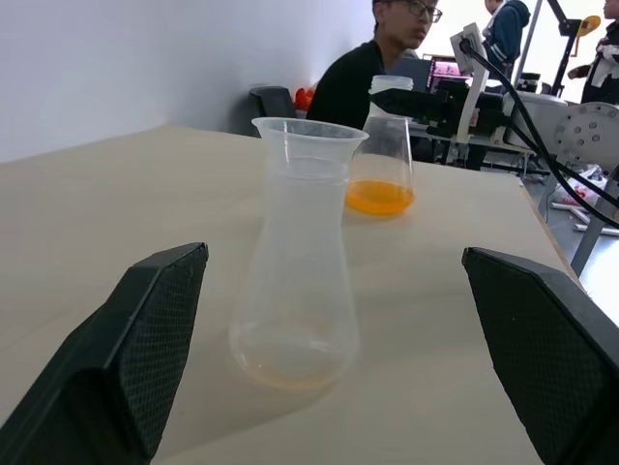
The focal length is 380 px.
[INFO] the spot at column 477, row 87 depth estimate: 14.1 in
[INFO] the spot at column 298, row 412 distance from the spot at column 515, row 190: 23.7 in
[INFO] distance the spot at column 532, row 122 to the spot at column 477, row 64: 3.0 in
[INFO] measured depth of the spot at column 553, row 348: 2.6 in
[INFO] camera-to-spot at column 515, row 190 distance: 26.0 in
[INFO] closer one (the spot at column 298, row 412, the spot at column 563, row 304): the spot at column 563, row 304
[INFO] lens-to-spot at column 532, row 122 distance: 13.7 in
